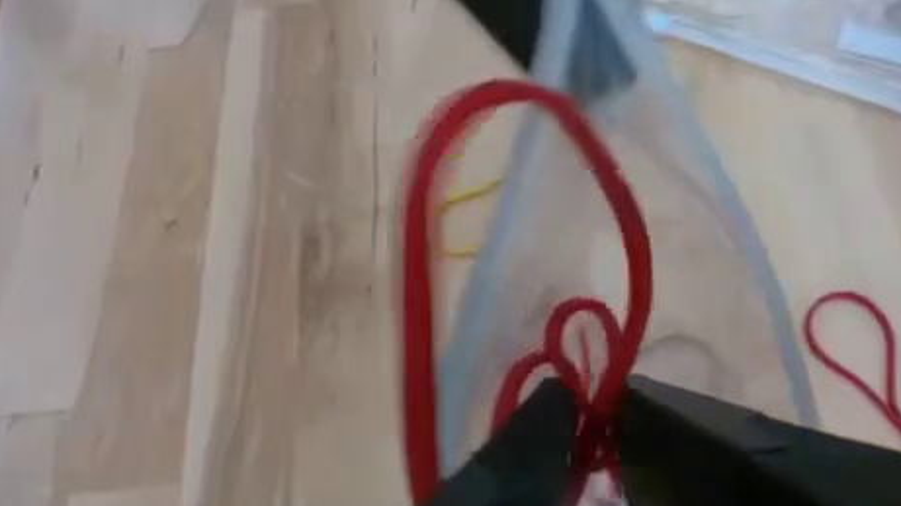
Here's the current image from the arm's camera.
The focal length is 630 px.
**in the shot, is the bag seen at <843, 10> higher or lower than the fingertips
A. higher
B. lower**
A

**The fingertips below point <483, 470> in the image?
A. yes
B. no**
B

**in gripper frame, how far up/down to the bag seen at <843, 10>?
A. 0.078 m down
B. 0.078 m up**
B

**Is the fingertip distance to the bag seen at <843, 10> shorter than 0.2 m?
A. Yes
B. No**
B

